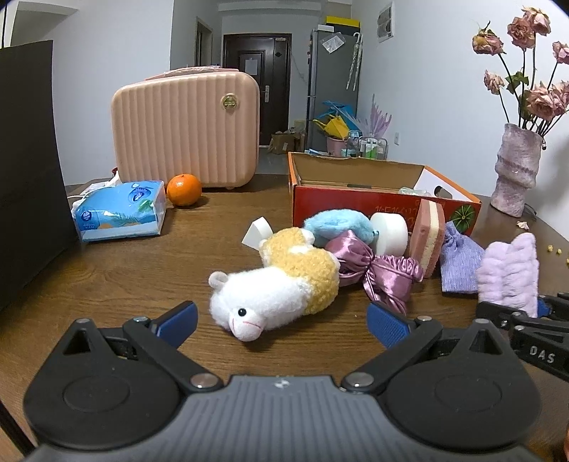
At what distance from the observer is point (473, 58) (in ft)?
2.49

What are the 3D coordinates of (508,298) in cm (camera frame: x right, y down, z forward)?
(18.9, 5.1, 15.9)

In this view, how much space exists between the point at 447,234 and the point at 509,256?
0.15m

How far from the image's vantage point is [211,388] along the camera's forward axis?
57mm

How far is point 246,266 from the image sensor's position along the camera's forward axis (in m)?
0.31

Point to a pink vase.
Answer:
[516,171]

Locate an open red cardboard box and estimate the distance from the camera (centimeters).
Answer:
(356, 203), 35.7 centimeters

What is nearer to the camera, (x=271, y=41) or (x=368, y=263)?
(x=368, y=263)

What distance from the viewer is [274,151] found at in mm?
4094

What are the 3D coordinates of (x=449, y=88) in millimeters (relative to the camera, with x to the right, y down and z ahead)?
(856, -769, 1010)

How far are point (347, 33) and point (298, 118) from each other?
216.4cm

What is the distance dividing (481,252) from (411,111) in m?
1.60

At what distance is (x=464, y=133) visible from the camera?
0.96 metres

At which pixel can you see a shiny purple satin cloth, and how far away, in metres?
(377, 274), 0.232 metres

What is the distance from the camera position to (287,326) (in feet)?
0.76

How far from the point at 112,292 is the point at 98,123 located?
3029mm

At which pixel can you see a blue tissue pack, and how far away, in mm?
(119, 210), 325 mm

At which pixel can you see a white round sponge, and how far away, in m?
[391, 231], 0.291 m

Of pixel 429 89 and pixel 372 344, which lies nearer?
pixel 372 344

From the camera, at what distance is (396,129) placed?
1.74 meters

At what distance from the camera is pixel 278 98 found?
4.21 metres

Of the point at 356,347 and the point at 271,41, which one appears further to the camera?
the point at 271,41

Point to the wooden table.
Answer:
(142, 277)
